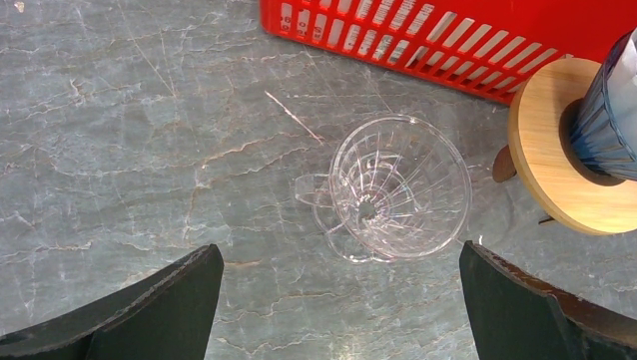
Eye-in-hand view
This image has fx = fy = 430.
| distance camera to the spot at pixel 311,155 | 37.9 centimetres |
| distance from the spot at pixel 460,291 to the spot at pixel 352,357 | 11.3 centimetres |
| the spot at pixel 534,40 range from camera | 32.6 centimetres |
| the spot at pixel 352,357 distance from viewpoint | 33.4 centimetres |
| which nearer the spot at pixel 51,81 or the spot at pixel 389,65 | The spot at pixel 51,81 |
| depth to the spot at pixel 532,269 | 39.3 centimetres |
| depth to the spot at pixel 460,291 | 37.0 centimetres |
